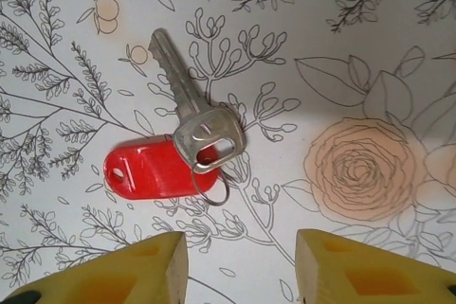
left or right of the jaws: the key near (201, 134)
Easy: left.

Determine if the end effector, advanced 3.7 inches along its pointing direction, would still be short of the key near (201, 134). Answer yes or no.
no

